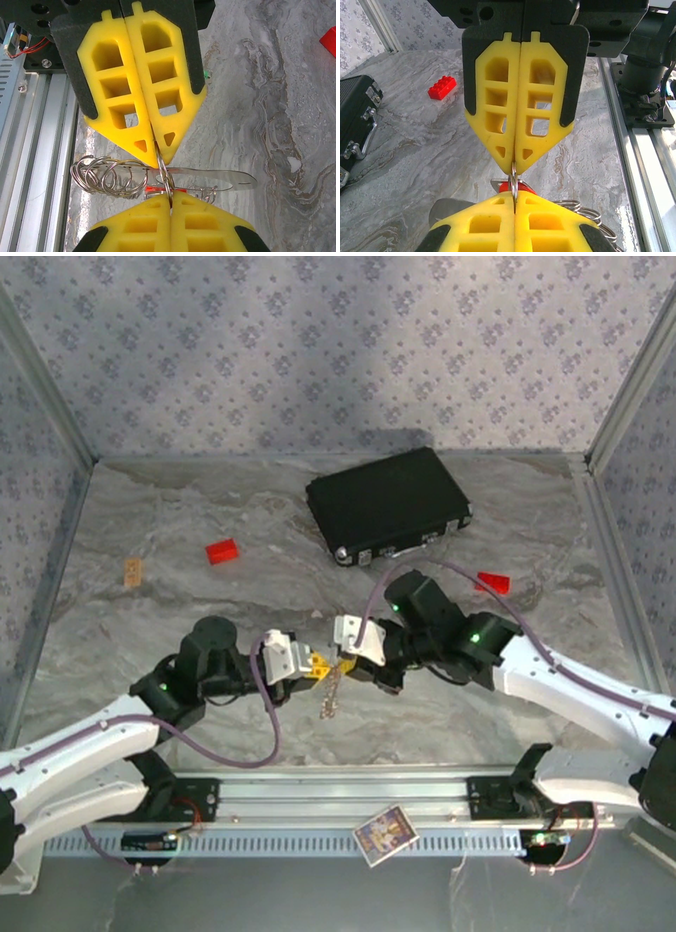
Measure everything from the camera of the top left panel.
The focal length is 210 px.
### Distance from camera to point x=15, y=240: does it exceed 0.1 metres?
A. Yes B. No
A. Yes

